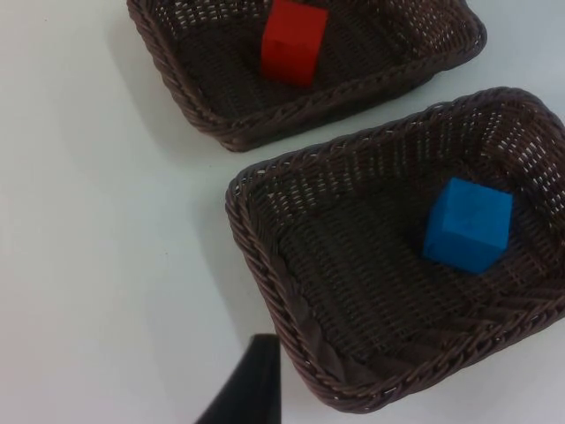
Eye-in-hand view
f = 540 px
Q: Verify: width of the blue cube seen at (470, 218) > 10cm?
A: No.
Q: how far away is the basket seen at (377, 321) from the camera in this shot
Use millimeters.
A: 413mm.
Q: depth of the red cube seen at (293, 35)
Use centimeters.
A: 47.1cm.
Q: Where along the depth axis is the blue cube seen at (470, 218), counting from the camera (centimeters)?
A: 40.6cm.
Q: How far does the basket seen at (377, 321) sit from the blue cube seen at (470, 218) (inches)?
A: 4.1in.
